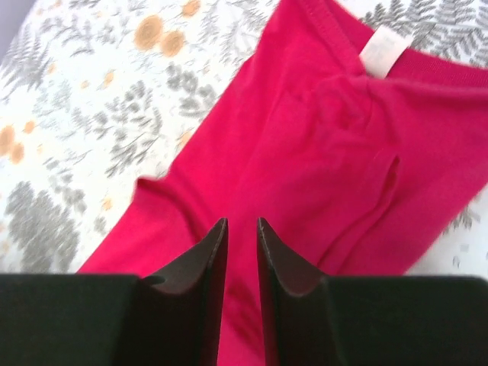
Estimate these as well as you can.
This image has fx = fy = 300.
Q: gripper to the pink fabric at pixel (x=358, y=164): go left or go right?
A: Right
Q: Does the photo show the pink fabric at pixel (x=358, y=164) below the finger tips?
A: No
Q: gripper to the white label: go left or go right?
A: Right
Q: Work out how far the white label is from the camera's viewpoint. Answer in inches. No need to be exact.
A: 8 inches
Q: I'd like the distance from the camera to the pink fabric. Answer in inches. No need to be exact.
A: 8 inches
